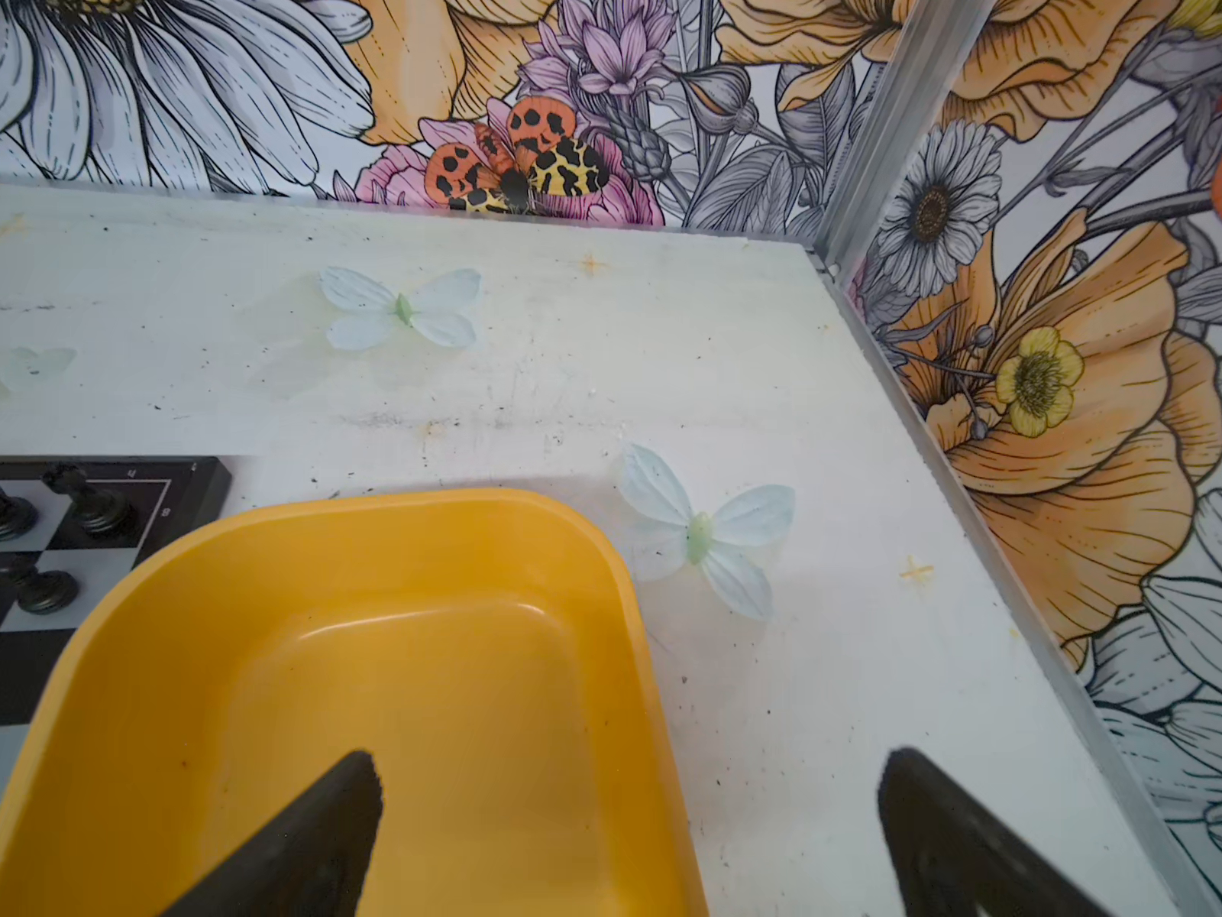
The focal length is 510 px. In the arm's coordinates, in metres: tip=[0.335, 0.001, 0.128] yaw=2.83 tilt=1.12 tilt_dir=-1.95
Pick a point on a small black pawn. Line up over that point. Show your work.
Small black pawn: at (46, 587)
Spot straight below the gripper: (582, 840)
Offset right in the picture ≈ -0.207 m
Offset up in the picture ≈ 0.074 m
Picture right, in the arm's axes = (cos(yaw), sin(yaw)) = (cos(2.83), sin(2.83)) = (-0.952, 0.307)
Picture up, in the arm's axes = (-sin(yaw), cos(yaw)) = (-0.307, -0.952)
Move = offset right × picture right + offset up × picture up = -0.207 × (-0.952, 0.307) + 0.074 × (-0.307, -0.952) = (0.174, -0.134) m
Goal = tip + move = (0.335, 0.001) + (0.174, -0.134) = (0.509, -0.133) m
Length of the move = √(0.174² + (-0.134)²) = 0.220 m
Already lined up (within 0.02 m)? 0.220 ≥ 0.02, so no
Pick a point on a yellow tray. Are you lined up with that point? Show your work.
Yellow tray: at (424, 628)
Spot straight below the gripper: (582, 840)
Offset right in the picture ≈ -0.071 m
Offset up in the picture ≈ 0.072 m
Picture right, in the arm's axes = (cos(yaw), sin(yaw)) = (cos(2.83), sin(2.83)) = (-0.952, 0.307)
Picture up, in the arm's axes = (-sin(yaw), cos(yaw)) = (-0.307, -0.952)
Move = offset right × picture right + offset up × picture up = -0.071 × (-0.952, 0.307) + 0.072 × (-0.307, -0.952) = (0.045, -0.090) m
Goal = tip + move = (0.335, 0.001) + (0.045, -0.090) = (0.380, -0.089) m
Length of the move = √(0.045² + (-0.090)²) = 0.101 m
Lined up (within 0.02 m)? 0.101 ≥ 0.02, so no
